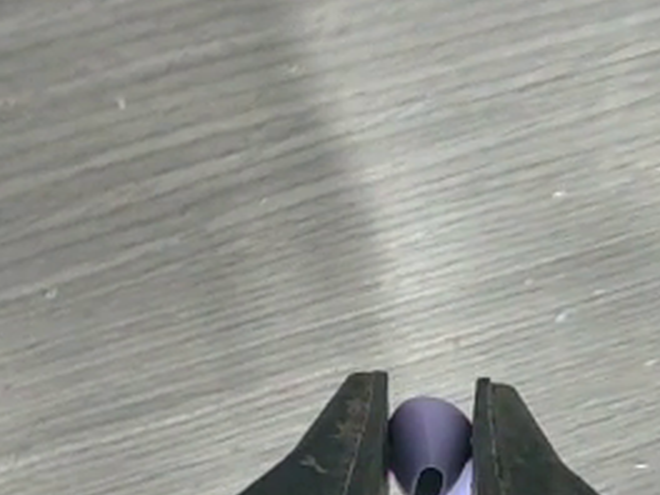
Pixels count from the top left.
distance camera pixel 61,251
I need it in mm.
210
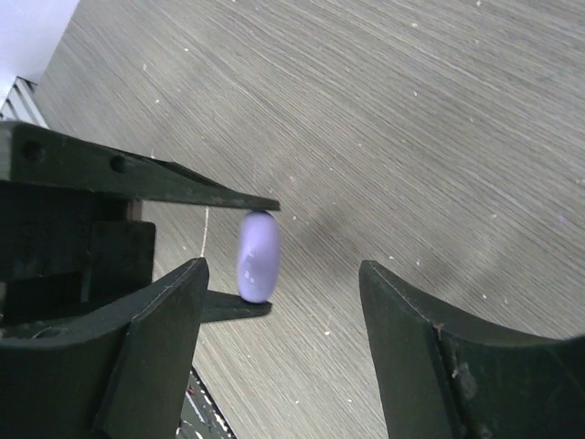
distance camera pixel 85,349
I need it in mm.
61
